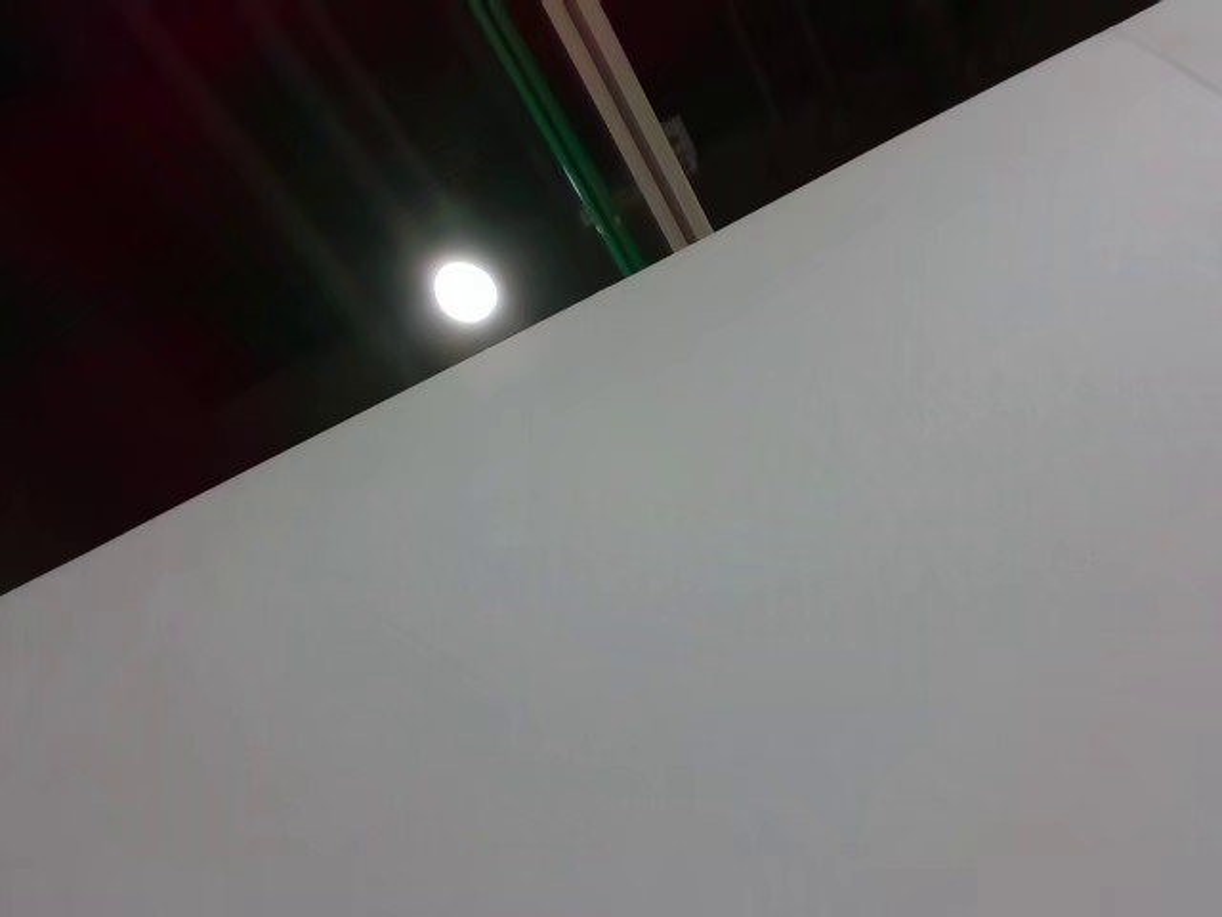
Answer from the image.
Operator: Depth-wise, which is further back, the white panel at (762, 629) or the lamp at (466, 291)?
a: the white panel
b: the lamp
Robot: b
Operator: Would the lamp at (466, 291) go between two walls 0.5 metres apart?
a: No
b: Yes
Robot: b
